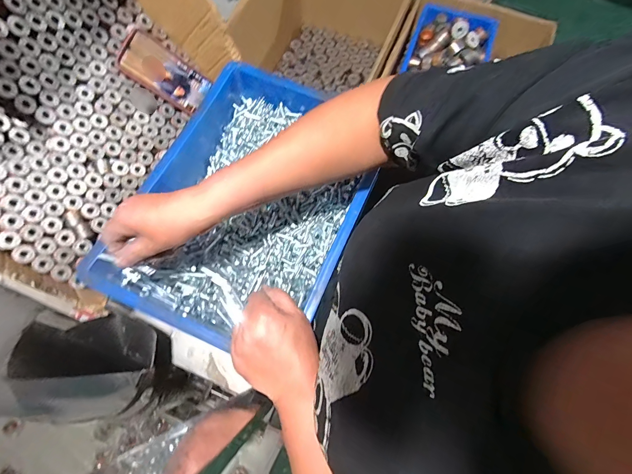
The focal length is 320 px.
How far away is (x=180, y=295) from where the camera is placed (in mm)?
449

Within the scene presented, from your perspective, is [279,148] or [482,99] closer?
[482,99]

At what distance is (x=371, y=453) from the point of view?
8.49 inches

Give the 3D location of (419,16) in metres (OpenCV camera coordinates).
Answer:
(0.244, -0.522, 0.751)

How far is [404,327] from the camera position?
9.08 inches

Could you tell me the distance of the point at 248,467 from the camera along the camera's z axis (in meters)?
1.182

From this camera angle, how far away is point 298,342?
0.331 meters

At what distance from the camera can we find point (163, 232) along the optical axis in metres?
0.324

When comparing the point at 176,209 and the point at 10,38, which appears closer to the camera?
the point at 176,209

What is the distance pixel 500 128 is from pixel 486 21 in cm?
69.3

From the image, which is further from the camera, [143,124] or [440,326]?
[143,124]

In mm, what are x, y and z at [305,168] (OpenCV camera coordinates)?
(-11, -72, 333)

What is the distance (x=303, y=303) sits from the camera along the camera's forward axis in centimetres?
46.3

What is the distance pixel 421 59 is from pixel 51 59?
0.697m

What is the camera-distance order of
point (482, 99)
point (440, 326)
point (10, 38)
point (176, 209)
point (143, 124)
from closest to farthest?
point (440, 326) → point (482, 99) → point (176, 209) → point (10, 38) → point (143, 124)

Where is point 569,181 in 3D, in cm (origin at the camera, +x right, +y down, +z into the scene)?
(14.0, -3.0, 17.5)

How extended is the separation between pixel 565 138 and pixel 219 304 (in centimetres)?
41.6

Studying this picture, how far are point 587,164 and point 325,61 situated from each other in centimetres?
89.2

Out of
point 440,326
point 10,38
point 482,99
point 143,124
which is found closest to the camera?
point 440,326

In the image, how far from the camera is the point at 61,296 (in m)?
0.397

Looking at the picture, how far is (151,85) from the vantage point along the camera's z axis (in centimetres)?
52.4

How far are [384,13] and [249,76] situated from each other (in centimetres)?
61.0

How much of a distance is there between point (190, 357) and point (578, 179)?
52.3 cm
